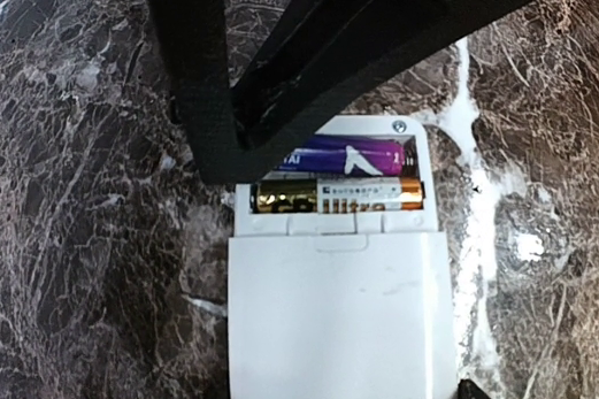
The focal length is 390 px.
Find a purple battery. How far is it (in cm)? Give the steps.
Position in the image: (345, 155)
Endpoints: (341, 173), (343, 135)
Size in the image = √((343 - 341)² + (173 - 135)²) = 38 px
True size ≈ 1.0 cm
Depth = focal length × true size / size in the image = 390 × 1.0 / 38 = 10.3 cm
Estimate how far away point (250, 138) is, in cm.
8.4
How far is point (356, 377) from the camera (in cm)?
8.4
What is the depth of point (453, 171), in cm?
11.9
